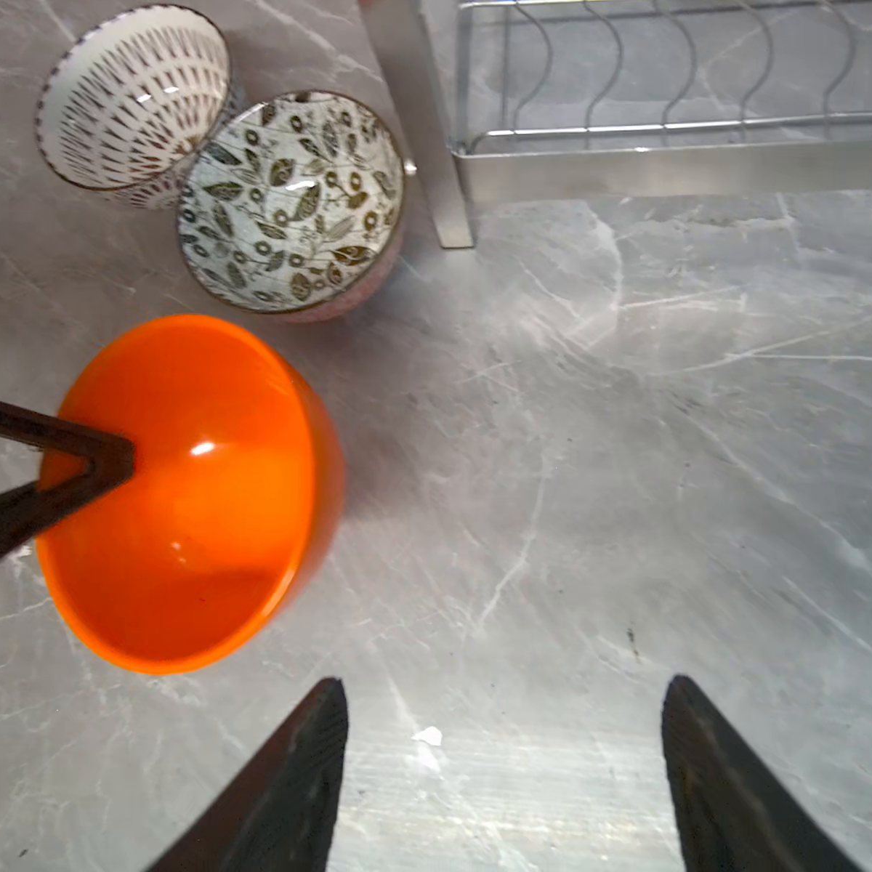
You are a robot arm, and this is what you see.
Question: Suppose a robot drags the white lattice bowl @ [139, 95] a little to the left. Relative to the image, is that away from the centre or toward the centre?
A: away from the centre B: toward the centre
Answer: A

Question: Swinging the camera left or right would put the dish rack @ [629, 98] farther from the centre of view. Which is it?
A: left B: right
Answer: A

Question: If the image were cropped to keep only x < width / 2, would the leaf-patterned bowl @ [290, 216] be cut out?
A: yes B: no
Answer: B

